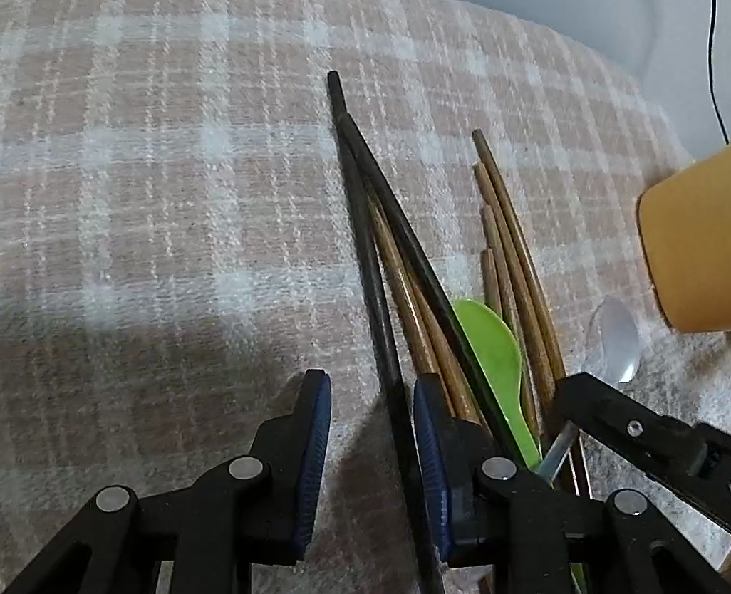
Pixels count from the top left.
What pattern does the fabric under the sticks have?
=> A pale plaid check
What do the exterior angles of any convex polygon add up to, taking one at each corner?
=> They always add up to 360 degrees.
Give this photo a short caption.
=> Gripper above chopsticks and spoons
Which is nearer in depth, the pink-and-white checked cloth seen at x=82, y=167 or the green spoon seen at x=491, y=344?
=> pink-and-white checked cloth
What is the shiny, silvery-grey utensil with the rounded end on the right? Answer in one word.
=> Spoon
